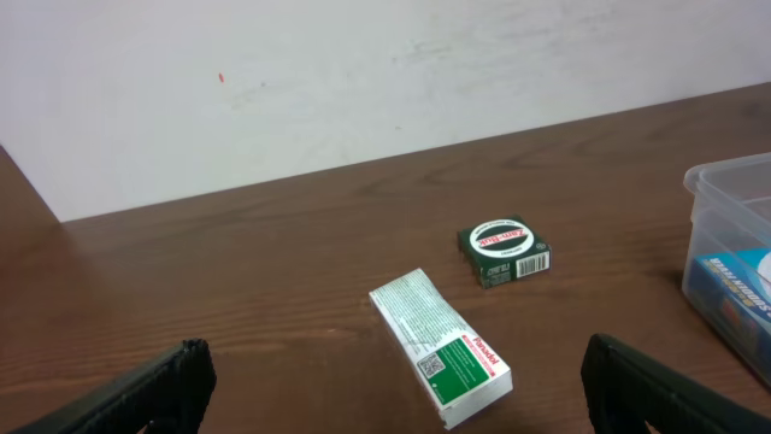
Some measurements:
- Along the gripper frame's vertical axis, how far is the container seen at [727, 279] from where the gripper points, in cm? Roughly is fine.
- 7 cm down
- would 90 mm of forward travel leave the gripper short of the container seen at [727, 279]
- yes
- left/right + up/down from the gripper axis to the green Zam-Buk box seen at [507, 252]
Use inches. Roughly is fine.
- 4 in right / 4 in down
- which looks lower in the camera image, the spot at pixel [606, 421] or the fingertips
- the spot at pixel [606, 421]
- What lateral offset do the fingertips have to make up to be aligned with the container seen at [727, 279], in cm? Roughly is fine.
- 22 cm right
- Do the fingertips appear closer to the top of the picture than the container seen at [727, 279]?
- no
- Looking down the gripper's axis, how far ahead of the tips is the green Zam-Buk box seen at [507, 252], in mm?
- approx. 218 mm
